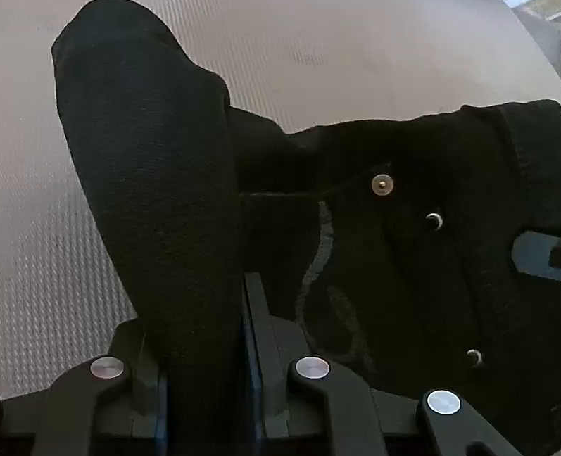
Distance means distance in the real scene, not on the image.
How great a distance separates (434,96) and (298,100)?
15.2 centimetres

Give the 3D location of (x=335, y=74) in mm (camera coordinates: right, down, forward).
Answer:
(43, -111, 305)

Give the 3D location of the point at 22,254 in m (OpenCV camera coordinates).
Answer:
(-0.109, 0.014, 0.163)

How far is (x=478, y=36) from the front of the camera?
18.64 inches

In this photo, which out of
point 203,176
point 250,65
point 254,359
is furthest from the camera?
point 250,65

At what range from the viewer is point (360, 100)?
0.302m

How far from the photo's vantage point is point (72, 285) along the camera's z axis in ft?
0.553

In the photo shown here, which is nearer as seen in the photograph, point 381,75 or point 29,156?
point 29,156

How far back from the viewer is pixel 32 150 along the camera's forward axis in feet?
0.598

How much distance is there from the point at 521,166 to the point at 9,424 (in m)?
0.205

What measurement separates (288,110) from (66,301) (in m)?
0.174

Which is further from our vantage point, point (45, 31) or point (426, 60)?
point (426, 60)

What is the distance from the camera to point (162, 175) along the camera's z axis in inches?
4.20

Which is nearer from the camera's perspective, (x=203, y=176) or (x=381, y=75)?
(x=203, y=176)

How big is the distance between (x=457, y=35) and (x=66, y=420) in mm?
516

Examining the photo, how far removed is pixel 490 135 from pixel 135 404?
0.577 ft

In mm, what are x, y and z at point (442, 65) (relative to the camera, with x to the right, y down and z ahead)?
(166, -153, 388)

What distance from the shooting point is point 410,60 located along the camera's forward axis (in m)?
0.363

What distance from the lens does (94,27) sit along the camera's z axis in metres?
0.117

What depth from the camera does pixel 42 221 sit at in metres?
0.172

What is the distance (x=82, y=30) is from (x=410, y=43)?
1.128 feet

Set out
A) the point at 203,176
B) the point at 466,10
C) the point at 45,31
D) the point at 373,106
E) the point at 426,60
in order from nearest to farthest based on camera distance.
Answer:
the point at 203,176 → the point at 45,31 → the point at 373,106 → the point at 426,60 → the point at 466,10

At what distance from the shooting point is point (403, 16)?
0.403 m
